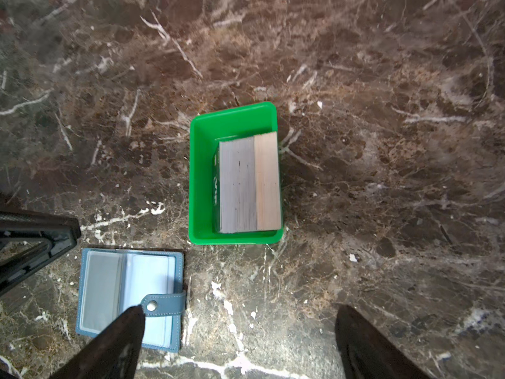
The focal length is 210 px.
[request] Is the small green plastic tray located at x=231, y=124 left or right of the gripper, and by how much? Roughly is fine. Don't use digits.
[reply] left five millimetres
[request] How far away from the viewer does the small green plastic tray sit? Roughly is fine. Don't use digits.
[reply] two hundred forty-two millimetres
[request] Please say if the card holder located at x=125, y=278 is on the left or right of the tool.
[reply] left
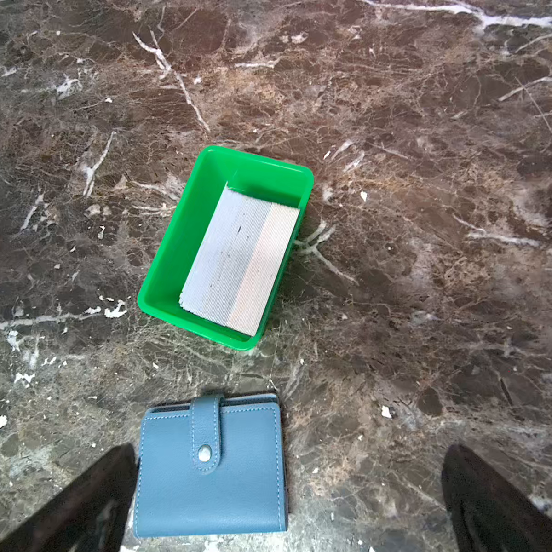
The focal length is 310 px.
[request] Is the slate-blue card holder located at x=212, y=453 left or right of the gripper, and by how much? Roughly is fine. Don't use digits.
[reply] left fifty millimetres
[request] How far away from the viewer does the slate-blue card holder sit? Roughly is fine. Don't use digits.
[reply] two hundred twelve millimetres
